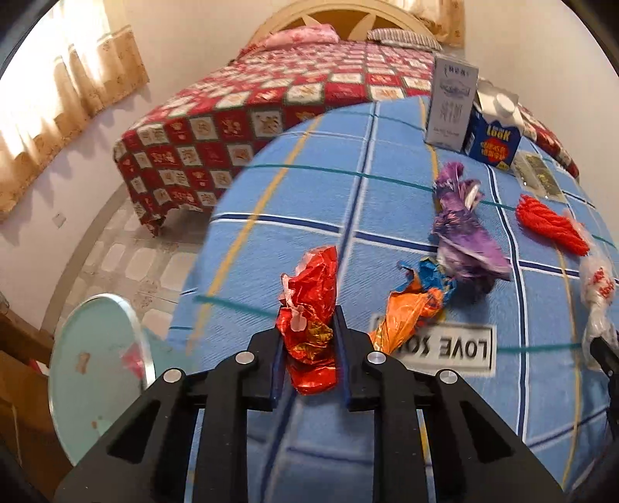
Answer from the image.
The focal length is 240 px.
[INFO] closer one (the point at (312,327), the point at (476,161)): the point at (312,327)
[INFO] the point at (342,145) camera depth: 266mm
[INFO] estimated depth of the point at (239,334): 143mm
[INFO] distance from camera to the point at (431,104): 230mm
